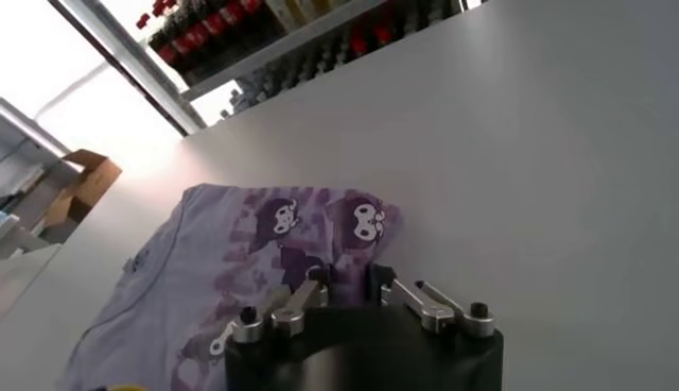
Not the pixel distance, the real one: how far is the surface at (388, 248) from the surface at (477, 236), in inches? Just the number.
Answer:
2.3
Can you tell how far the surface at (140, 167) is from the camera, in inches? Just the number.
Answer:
25.7
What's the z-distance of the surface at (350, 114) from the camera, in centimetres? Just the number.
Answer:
38.3
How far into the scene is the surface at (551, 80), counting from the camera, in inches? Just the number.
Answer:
10.3
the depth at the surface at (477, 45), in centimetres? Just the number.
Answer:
34.0
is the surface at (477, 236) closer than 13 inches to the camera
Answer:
Yes.
